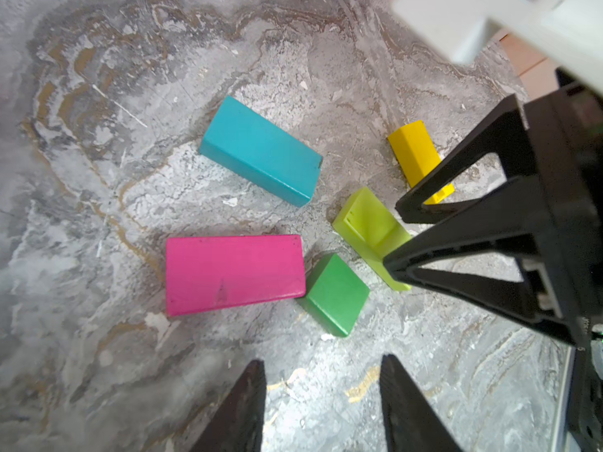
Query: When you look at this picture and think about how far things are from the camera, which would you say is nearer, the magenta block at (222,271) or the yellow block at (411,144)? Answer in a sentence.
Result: It looks like the magenta block is nearer.
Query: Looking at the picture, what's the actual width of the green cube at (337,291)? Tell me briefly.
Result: About 33 mm, judging by the image.
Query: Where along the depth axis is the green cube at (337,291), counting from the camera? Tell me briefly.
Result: Approximately 142 mm.
